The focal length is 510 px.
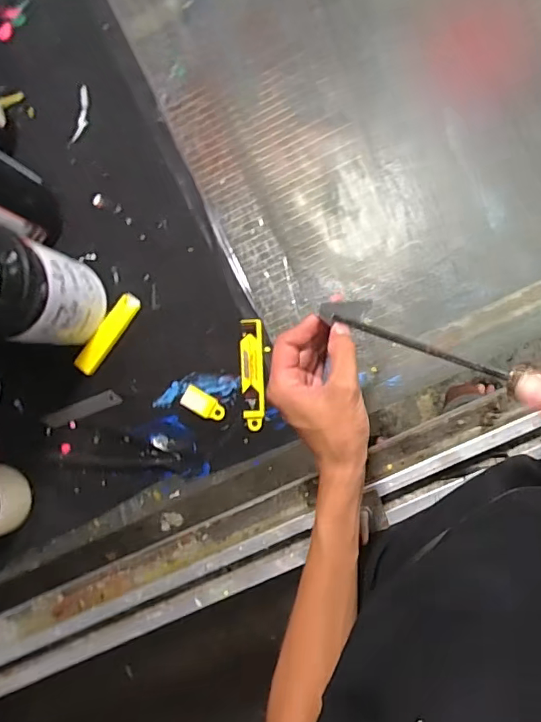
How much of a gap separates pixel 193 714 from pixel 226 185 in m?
1.770

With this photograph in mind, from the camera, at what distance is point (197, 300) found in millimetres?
644

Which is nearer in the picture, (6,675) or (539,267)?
(539,267)

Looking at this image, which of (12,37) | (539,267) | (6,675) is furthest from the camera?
(12,37)

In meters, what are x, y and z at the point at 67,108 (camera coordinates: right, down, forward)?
(-0.253, -0.317, 0.709)

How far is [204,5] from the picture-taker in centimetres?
66.7

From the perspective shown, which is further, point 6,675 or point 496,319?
point 6,675

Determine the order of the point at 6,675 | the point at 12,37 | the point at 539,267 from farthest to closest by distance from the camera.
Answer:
the point at 12,37, the point at 6,675, the point at 539,267

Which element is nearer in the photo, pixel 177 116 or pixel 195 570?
pixel 195 570

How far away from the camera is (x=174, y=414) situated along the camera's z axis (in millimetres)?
634

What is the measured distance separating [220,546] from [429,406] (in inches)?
33.97

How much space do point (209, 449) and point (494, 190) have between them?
0.446 meters

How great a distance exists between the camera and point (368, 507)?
1.791 ft

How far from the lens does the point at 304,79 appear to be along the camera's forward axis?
63.5 cm

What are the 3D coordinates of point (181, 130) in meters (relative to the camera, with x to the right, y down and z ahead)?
(-0.106, -0.279, 0.666)

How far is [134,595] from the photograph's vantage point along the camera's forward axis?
598 mm

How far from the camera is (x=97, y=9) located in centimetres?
70.6

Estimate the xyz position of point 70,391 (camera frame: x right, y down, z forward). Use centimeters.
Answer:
(-27.3, 4.6, 74.1)

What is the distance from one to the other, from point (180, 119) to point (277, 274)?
9.00 inches

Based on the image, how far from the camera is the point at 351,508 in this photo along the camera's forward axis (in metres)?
0.410

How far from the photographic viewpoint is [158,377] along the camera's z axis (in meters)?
0.640

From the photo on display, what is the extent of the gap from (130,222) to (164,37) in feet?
0.746

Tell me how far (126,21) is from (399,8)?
0.335 m
